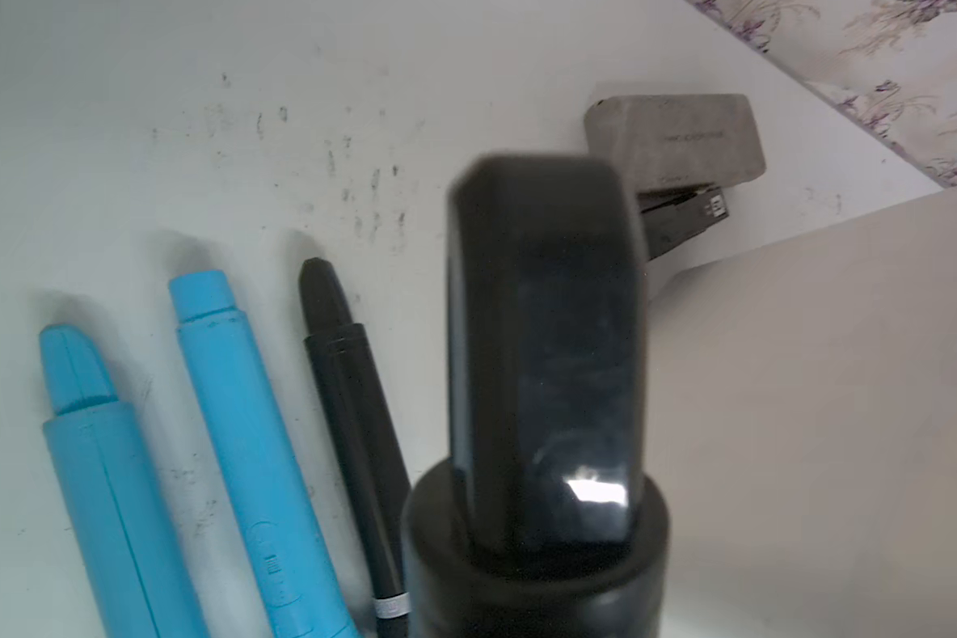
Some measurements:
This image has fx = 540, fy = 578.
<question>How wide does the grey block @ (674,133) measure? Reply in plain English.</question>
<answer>Maybe 6.6 cm.</answer>
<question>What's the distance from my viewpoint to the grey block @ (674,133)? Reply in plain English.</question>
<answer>40.6 cm, roughly.</answer>
